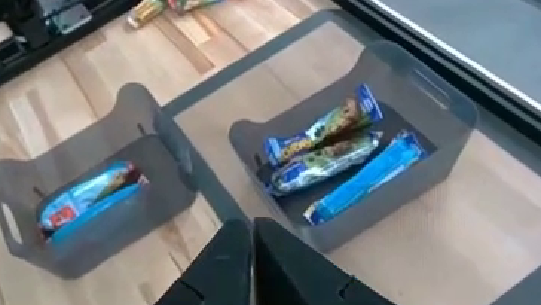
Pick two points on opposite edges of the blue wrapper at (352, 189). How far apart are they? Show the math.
True size ~ 13.7 cm
Edges: (310, 221), (417, 141)
Apparent size = sqrt((417 - 310)**2 + (221 - 141)**2) = 134 px
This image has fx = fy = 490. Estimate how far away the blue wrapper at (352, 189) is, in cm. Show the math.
Depth = focal length * true size / apparent size = 490 * 13.7 / 134 = 50.1 cm
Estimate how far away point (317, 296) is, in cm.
7.0
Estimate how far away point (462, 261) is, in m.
0.428
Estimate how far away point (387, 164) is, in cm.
47.1
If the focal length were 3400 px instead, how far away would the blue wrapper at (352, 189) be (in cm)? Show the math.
Depth = focal length * true size / apparent size = 3400 * 13.7 / 134 = 347.6 cm
